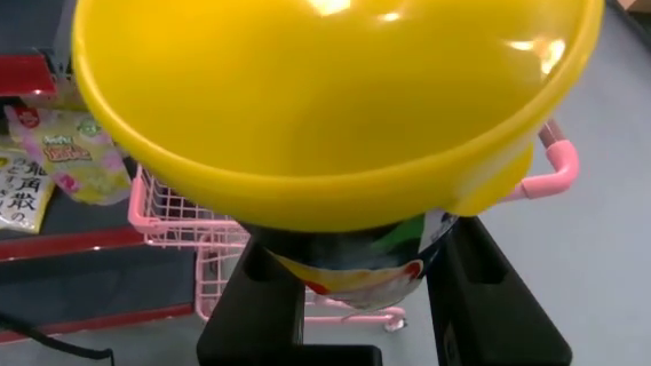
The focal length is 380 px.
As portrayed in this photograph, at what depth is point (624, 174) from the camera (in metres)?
1.733

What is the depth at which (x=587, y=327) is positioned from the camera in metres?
1.346

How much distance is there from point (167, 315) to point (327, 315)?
0.463m

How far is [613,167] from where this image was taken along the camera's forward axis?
1742 millimetres

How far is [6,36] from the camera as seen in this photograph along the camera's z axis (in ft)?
1.298

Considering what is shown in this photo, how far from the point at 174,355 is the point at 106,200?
0.551 metres

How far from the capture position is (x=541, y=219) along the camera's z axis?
154.7 cm

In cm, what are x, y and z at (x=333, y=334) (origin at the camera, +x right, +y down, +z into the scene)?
(2.3, 46.5, 114.5)

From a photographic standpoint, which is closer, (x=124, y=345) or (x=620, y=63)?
(x=124, y=345)

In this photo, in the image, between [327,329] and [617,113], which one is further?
[617,113]

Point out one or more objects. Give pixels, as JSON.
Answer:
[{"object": "yellow lid", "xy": [332, 80]}]

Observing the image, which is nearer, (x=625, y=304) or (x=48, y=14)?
(x=48, y=14)

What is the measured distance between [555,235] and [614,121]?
2.778ft

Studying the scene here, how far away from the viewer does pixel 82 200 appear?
734 millimetres

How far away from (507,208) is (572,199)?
1.137 ft

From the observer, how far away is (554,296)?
138.5 centimetres

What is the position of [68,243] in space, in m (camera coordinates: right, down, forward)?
(-0.498, 0.116, 0.727)

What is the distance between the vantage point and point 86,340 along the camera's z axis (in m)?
1.032
